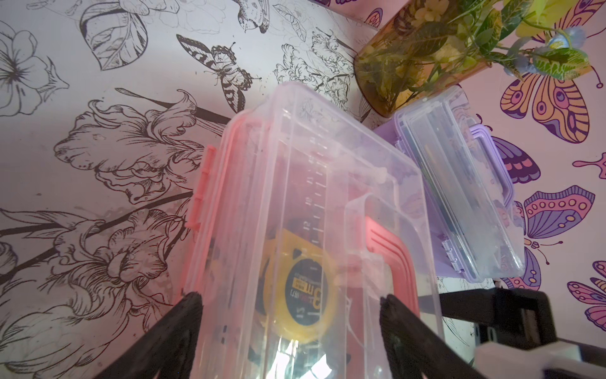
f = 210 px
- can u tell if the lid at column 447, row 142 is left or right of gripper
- The answer is right.
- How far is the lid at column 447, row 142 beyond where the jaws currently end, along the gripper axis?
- Looks like 22.1 centimetres.
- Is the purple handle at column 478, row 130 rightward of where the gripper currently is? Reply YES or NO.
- YES
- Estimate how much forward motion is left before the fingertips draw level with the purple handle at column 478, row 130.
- Roughly 25.5 centimetres.
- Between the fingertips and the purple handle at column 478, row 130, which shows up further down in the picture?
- The fingertips are further down in the picture.
